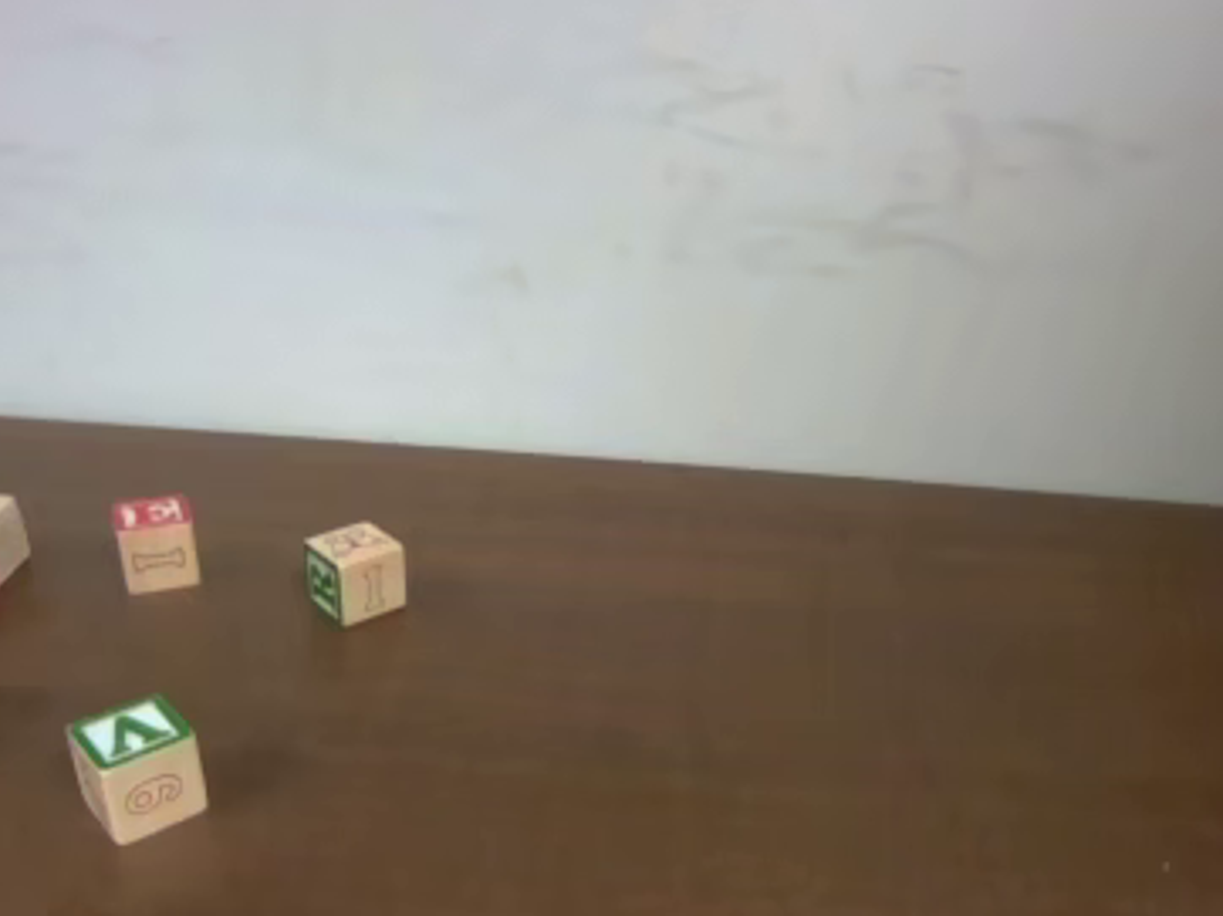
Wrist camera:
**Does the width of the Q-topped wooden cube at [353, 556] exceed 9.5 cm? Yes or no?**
No

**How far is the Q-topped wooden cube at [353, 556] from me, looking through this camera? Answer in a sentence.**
The Q-topped wooden cube at [353, 556] has a depth from the camera of 17.7 in.

